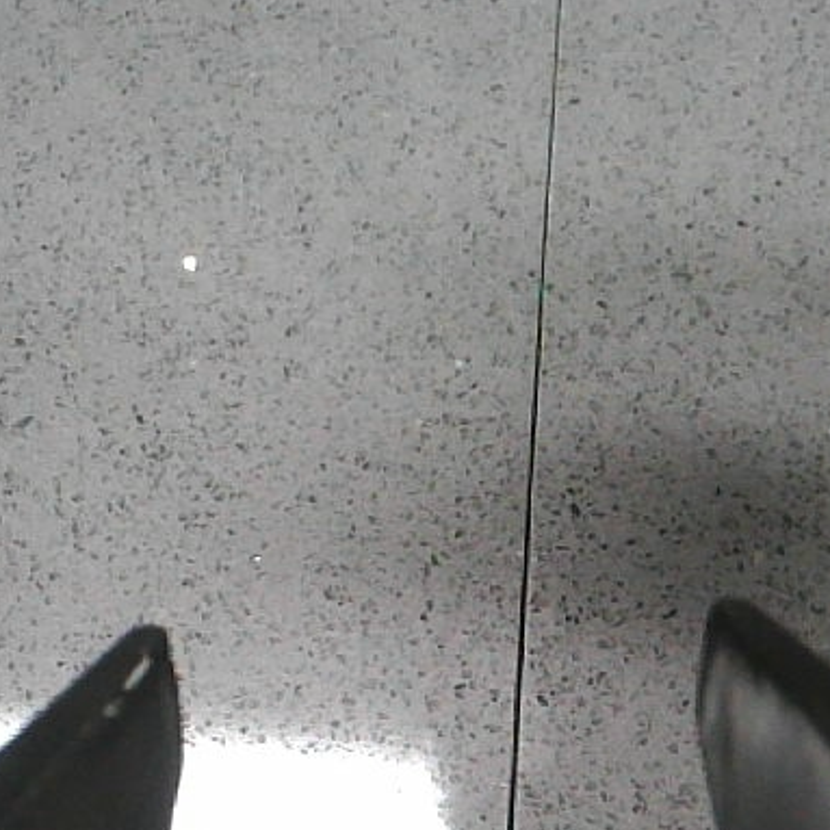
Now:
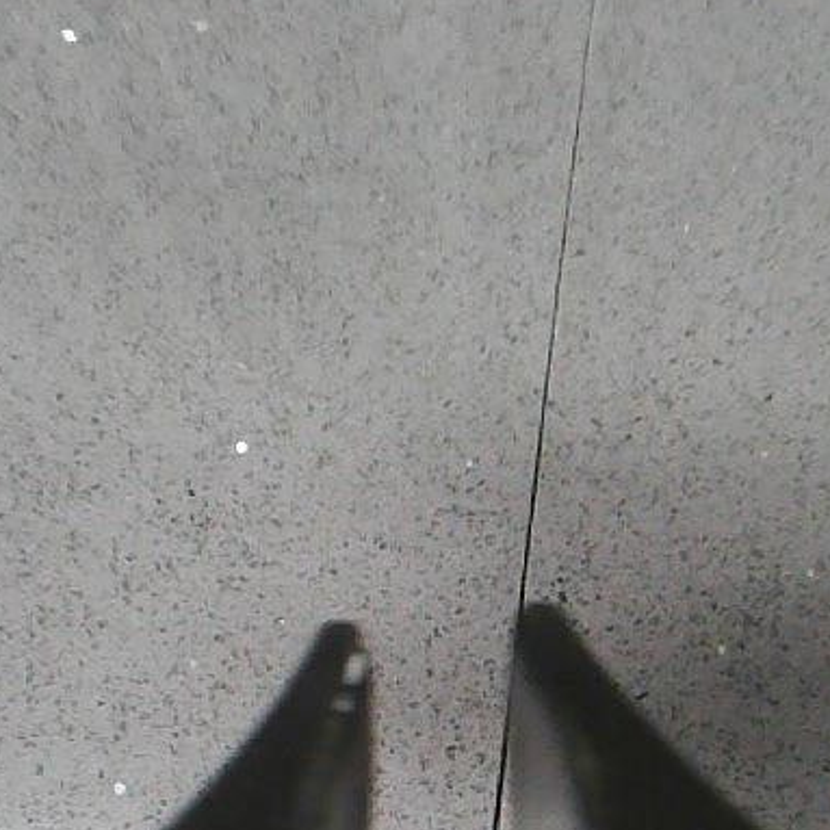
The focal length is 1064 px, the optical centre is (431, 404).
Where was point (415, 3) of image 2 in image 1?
out of view
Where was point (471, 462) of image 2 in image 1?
[461, 363]
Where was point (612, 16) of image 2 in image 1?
out of view
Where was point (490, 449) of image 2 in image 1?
[483, 346]
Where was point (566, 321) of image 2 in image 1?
[562, 187]
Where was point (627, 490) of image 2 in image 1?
[643, 383]
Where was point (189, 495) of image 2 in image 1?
[138, 423]
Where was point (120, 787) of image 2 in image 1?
hidden
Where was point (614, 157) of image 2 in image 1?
out of view
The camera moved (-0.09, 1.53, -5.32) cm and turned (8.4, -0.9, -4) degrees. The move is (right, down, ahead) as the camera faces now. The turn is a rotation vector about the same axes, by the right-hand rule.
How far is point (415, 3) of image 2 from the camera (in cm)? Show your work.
In image 1: out of view, so can't triangulate
Depth ≈ 43.5 cm
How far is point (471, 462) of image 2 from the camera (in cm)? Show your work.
In image 1: (461, 363)
Lens distortion: small
Corrected for the turn = (461, 363) rotated by (-8.4, 0.9, 4) degrees = (475, 522)
Parallax in y = 522 - 462 = 60 px
Pixels from centre = 522 - 404 = 118 px
Depth = (focal length * move down - pixels from centre * move ahead) / parallax = (1064 * 1.53 - 118 * (-5.32)) / 60 = (1627.92 - (-627.76)) / 60 = 2255.68 / 60 = 37.6 cm
